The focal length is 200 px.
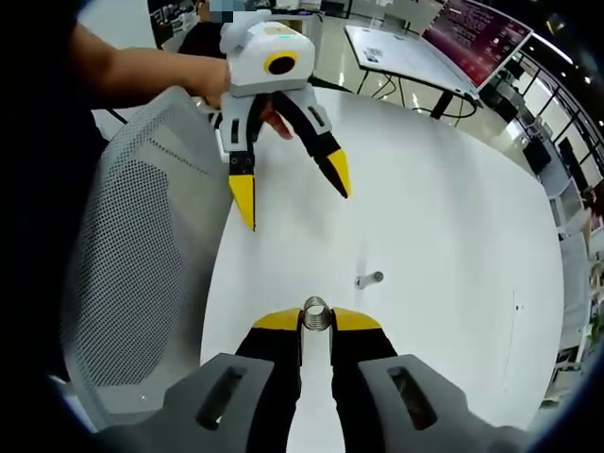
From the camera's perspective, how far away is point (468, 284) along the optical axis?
241mm

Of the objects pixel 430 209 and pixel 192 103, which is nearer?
pixel 192 103

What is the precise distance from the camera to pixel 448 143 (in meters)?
0.375

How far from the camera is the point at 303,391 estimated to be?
0.582ft

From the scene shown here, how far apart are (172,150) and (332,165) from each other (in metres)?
0.190

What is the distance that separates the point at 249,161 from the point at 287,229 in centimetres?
12.0

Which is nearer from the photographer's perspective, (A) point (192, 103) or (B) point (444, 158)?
(A) point (192, 103)

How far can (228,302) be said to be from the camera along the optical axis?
0.716ft

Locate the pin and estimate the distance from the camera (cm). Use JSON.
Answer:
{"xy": [369, 279], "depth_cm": 19.5}

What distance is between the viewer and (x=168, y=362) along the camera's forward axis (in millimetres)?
165

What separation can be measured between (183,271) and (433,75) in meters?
0.524

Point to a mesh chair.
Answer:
(142, 244)

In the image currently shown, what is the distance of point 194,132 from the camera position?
206mm

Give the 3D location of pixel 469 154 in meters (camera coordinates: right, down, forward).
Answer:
(0.415, -0.179, 0.373)

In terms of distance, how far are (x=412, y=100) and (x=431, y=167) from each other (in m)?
1.902

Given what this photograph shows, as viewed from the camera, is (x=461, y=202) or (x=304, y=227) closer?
(x=304, y=227)

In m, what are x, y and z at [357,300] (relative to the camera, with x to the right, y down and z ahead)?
(0.059, 0.095, 0.229)

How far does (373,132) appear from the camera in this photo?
35.3cm

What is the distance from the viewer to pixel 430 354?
0.648 feet
